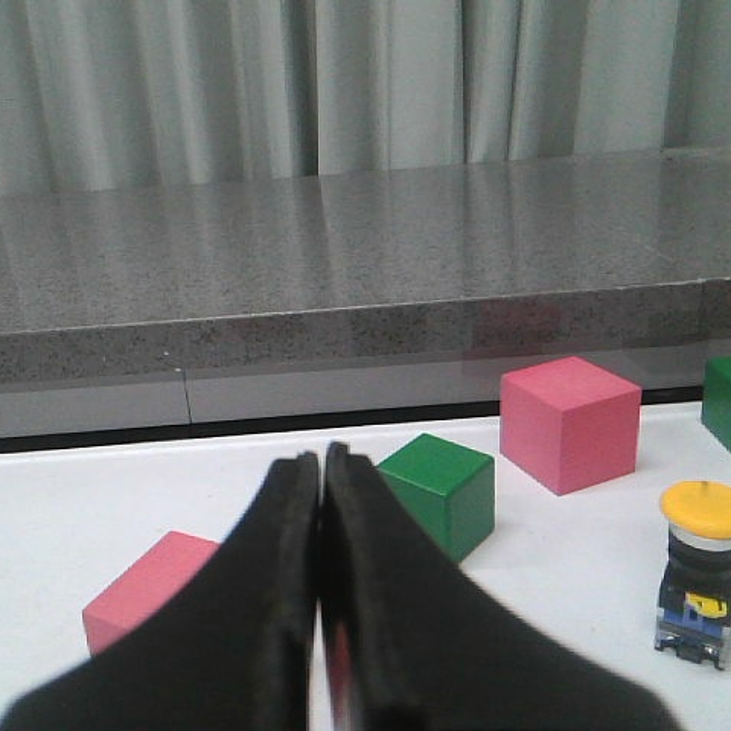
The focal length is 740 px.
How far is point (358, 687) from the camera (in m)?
0.07
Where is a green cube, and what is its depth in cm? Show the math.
Pixel: (442, 480)
Endpoints: (410, 442), (491, 529)
Apparent size = sqrt((491 - 410)^2 + (529 - 442)^2) = 119 px
Real size: about 6.6 cm
Distance = focal length * real size / apparent size = 740 * 6.6 / 119 = 41.0 cm
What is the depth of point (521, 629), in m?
0.07
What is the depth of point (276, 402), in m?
0.57
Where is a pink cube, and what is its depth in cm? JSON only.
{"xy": [570, 414], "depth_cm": 44.5}
